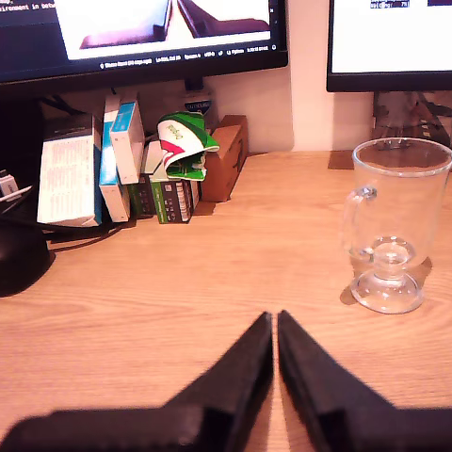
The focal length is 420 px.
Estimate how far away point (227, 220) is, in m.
0.443
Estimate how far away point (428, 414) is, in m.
0.056
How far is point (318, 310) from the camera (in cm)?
31.9
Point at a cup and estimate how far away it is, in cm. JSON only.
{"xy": [400, 173], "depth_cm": 24.8}
